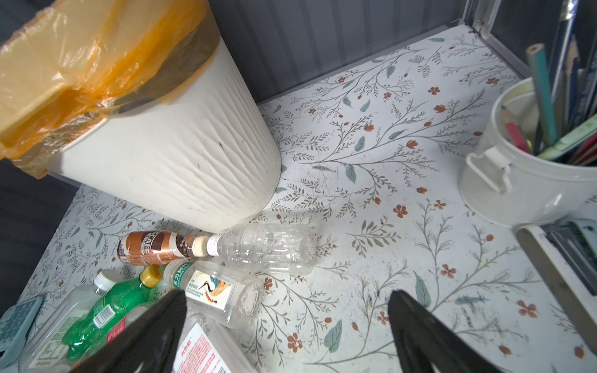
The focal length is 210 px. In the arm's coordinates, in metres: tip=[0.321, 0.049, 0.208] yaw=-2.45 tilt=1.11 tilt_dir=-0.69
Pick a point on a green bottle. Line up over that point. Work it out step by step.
Green bottle: pixel (127, 294)
Spot straight below the gripper: (347, 322)
Gap right in the image: about -0.327 m
Gap up in the image: about 0.042 m
Image right, in the arm's axes = (cos(yaw), sin(yaw)) = (cos(-2.45), sin(-2.45)) = (-0.770, -0.638)
Image up, in the arm's axes = (-sin(yaw), cos(yaw)) = (0.638, -0.770)
Move = gap right * image right + gap up * image up = -0.327 * (-0.770, -0.638) + 0.042 * (0.638, -0.770) = (0.279, 0.176) m
New position = tip + move = (0.321, 0.049) + (0.279, 0.176) = (0.600, 0.225) m
Distance to move = sqrt(0.279^2 + 0.176^2) = 0.330 m
Lined up to begin with (within 0.02 m)? 0.330 >= 0.02, so no
